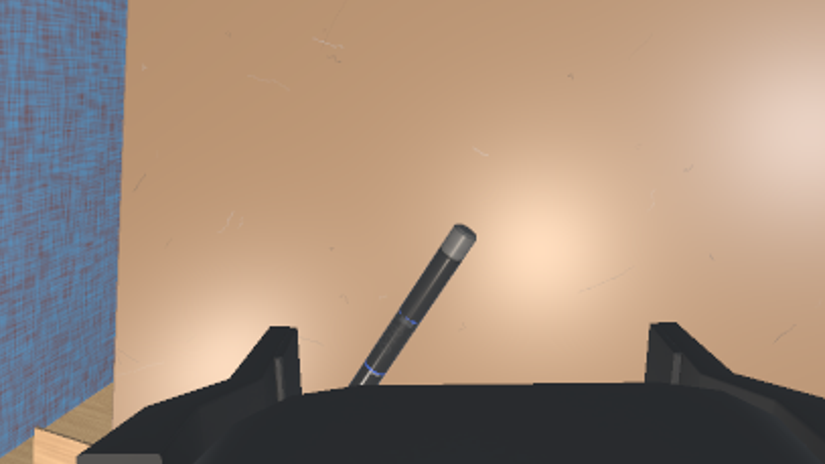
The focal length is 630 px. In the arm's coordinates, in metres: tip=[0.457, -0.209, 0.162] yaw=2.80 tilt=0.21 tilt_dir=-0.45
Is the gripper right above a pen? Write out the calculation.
Pen: pixel (416, 304)
Where the gripper would land: (501, 278)
Gap right in the picture ≈ -0.028 m
Gap up in the picture ≈ -0.008 m
Picture right, in the arm's axes = (cos(yaw), sin(yaw)) = (cos(2.80), sin(2.80)) = (-0.942, 0.335)
Picture up, in the arm's axes = (-sin(yaw), cos(yaw)) = (-0.335, -0.942)
Move = gap right × picture right + gap up × picture up = -0.028 × (-0.942, 0.335) + (-0.008) × (-0.335, -0.942) = (0.029, -0.002) m
Target = tip + move = (0.457, -0.209) + (0.029, -0.002) = (0.486, -0.211) m
Length of the move = √(0.029² + (-0.002)²) = 0.029 m
Lined up (within 0.02 m)? 0.029 ≥ 0.02, so no
